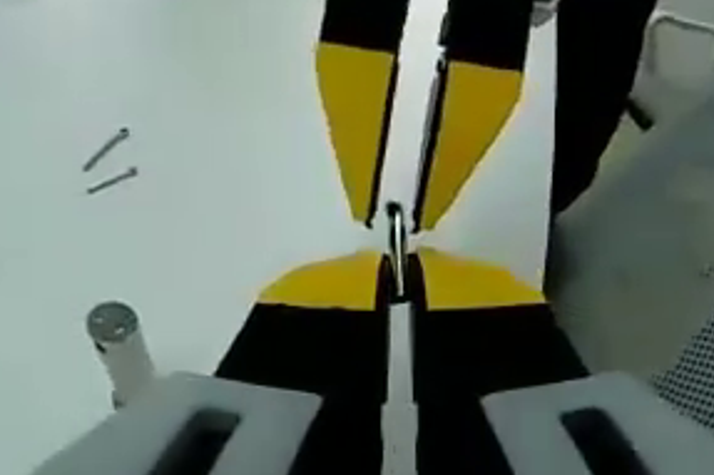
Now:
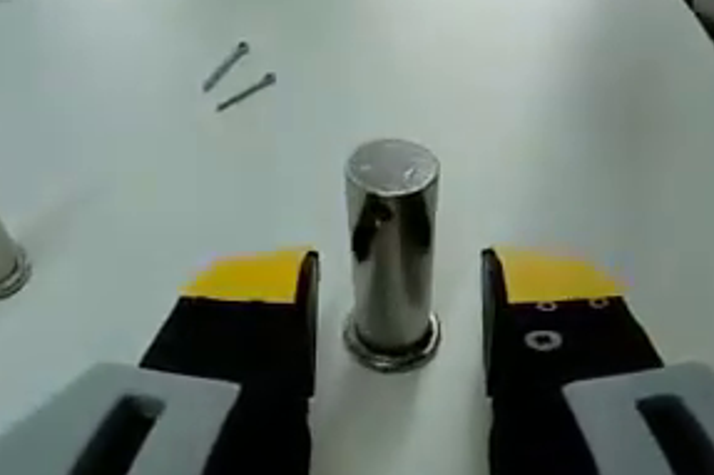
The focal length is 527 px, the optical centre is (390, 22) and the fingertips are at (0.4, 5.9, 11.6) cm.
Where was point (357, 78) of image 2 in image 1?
[222, 179]
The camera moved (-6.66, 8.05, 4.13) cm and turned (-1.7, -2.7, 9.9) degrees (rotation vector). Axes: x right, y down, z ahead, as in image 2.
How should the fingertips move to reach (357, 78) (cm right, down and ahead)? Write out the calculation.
Same point in image 1: (222, 179)
Lens distortion: too large to triangulate
Depth: about 27.6 cm
Right of the camera = (x - centre x) * depth / focal length = (357 - 390) * 27.6 / 527 = -1.7 cm
Down from the camera = (y - centre y) * depth / focal length = (78 - 22) * 27.6 / 527 = 2.9 cm
From the fingertips = (right, down, depth) - fingertips = (-1.7, 2.9, 27.6) - (0.4, 5.9, 11.6) = (-2.1, -3.0, 16.0) cm
Between the fingers? no
